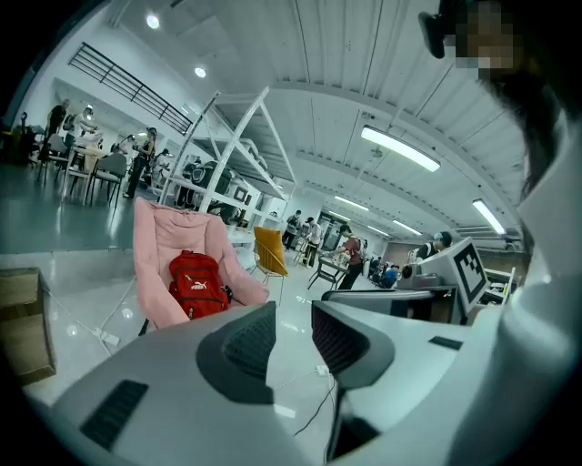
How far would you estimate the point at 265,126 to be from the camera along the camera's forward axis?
115.3cm

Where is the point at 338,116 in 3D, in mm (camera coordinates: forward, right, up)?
(1692, 730, 1806)

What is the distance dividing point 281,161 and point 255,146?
64.4cm

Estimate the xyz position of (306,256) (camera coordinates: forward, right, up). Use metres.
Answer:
(3.772, 0.426, -0.639)

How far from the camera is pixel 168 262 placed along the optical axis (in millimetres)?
587

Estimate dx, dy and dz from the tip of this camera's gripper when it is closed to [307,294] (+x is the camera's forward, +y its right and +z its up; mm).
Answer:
(2210, 281, -1039)

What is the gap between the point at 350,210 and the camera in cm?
449.0

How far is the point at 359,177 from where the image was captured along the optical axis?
2.904m

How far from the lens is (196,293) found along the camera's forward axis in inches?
21.01

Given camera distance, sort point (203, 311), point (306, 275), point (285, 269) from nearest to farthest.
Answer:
point (203, 311) → point (285, 269) → point (306, 275)

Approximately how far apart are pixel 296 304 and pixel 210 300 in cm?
162.7

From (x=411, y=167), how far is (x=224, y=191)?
9.963ft

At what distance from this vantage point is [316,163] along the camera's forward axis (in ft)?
10.485

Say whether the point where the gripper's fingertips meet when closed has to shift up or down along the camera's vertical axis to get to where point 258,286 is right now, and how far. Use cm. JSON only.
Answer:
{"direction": "down", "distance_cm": 26.5}

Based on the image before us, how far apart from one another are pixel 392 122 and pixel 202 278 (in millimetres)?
2383

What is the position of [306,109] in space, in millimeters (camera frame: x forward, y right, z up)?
(1785, 234, 2016)

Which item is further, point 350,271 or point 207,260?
point 350,271

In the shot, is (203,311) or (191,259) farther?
(191,259)

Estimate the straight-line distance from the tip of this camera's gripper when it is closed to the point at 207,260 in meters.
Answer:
0.805

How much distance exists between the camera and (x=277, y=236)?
1230 mm

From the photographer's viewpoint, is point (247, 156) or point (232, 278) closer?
point (232, 278)

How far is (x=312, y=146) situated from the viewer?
2794mm

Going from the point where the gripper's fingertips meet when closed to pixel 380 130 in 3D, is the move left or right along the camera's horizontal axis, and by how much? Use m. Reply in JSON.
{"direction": "right", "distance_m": 1.107}

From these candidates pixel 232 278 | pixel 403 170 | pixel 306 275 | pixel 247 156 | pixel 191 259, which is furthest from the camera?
pixel 306 275

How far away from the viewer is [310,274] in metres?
3.341

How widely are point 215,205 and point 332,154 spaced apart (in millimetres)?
2637

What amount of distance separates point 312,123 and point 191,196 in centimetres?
229.1
